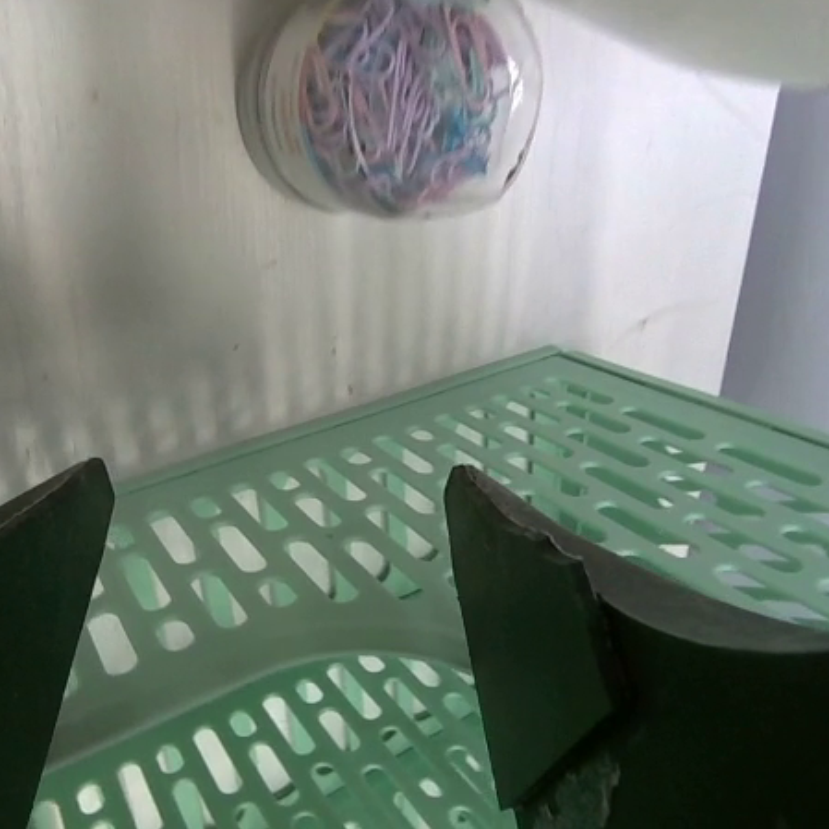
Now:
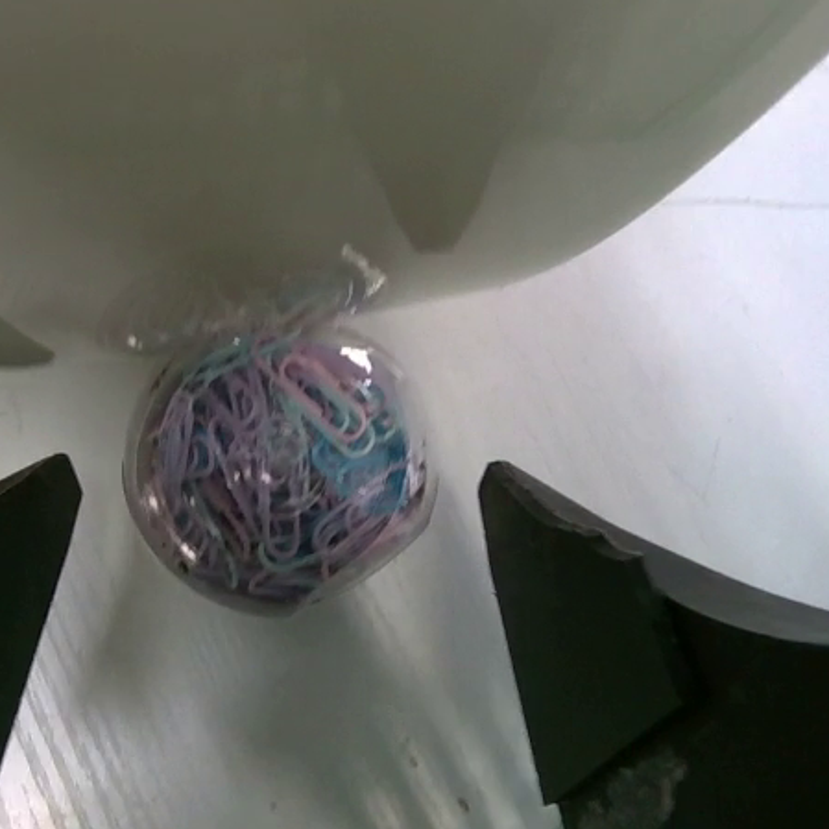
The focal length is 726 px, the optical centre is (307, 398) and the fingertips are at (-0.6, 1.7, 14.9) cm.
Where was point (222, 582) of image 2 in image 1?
[343, 167]
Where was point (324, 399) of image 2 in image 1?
[469, 66]
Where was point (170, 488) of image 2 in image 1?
[335, 68]
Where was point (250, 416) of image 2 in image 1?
[432, 52]
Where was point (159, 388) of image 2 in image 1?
out of view
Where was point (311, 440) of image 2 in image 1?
[451, 93]
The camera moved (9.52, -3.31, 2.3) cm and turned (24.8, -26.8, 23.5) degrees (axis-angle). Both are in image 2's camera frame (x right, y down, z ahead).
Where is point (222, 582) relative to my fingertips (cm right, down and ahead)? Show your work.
In image 1: (343, 167)
Lens distortion: small
Corrected for the turn = (343, 167) rotated by (-24.8, 26.8, -23.5) degrees = (662, 409)
Disparity in x = 662 - 222 = 440 px
Pixels from centre = 662 - 307 = 355 px
Depth = (focal length * move right - pixels from centre * move ahead) / disparity = (726 * 9.52 - 355 * 2.3) / 440 = (6911.52 - 816.5) / 440 = 6095.02 / 440 = 13.9 cm
Right of the camera = (x - centre x) * depth / focal length = (222 - 307) * 13.9 / 726 = -1.6 cm
Down from the camera = (y - centre y) * depth / focal length = (582 - 398) * 13.9 / 726 = 3.5 cm
From the fingertips = (right, down, depth) - fingertips = (-1.6, 3.5, 13.9) - (-0.6, 1.7, 14.9) = (-1.0, 1.8, -1.0) cm
Between the fingers? yes
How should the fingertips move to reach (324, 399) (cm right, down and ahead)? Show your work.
In image 1: (469, 66)
Lens distortion: small
Corrected for the turn = (469, 66) rotated by (-24.8, 26.8, -23.5) degrees = (738, 258)
Disparity in x = 738 - 324 = 414 px
Pixels from centre = 738 - 307 = 431 px
Depth = (focal length * move right - pixels from centre * move ahead) / disparity = (726 * 9.52 - 431 * 2.3) / 414 = (6911.52 - 991.3) / 414 = 5920.22 / 414 = 14.3 cm
Right of the camera = (x - centre x) * depth / focal length = (324 - 307) * 14.3 / 726 = 0.3 cm
Down from the camera = (y - centre y) * depth / focal length = (399 - 398) * 14.3 / 726 = 0.0 cm
From the fingertips = (right, down, depth) - fingertips = (0.3, 0.0, 14.3) - (-0.6, 1.7, 14.9) = (0.9, -1.7, -0.6) cm
Between the fingers? maybe
